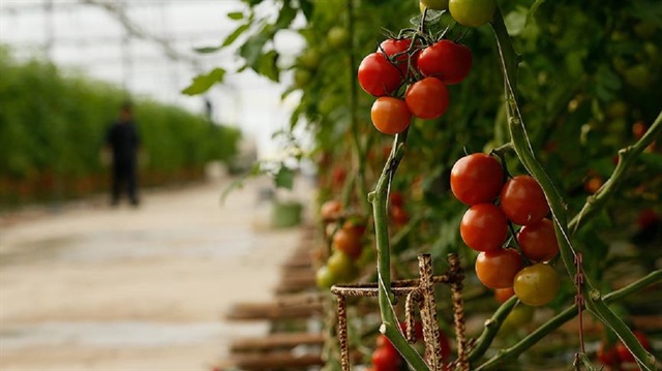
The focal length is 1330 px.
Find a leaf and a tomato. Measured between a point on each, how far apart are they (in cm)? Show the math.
Leaf: at (205, 82), depth ≈ 162.4 cm
Tomato: at (477, 179), depth ≈ 103.9 cm
Offset in the image plane ≈ 29.4 cm
Depth offset = 162.4 - 103.9 = 58.5 cm
Straight-line distance = √(offset in the image plane² + depth offset²) = √(29.4² + 58.5²) = 65.5 cm
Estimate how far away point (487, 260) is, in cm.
106.2
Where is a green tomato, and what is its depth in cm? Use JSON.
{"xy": [537, 284], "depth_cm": 103.9}
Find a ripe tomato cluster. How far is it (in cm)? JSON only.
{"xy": [499, 223], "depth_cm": 104.3}
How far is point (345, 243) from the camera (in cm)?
186.6
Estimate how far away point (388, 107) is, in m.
1.045
